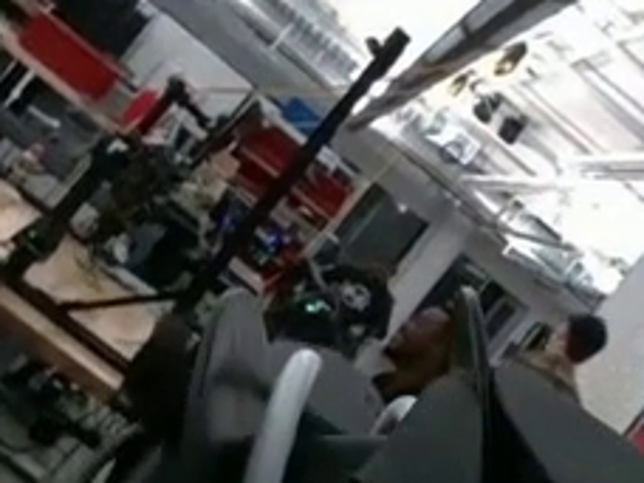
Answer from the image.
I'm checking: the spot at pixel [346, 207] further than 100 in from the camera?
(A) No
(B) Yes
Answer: (B)
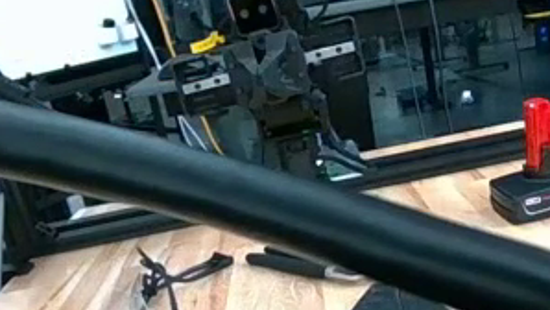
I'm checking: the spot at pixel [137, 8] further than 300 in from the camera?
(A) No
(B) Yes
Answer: (A)
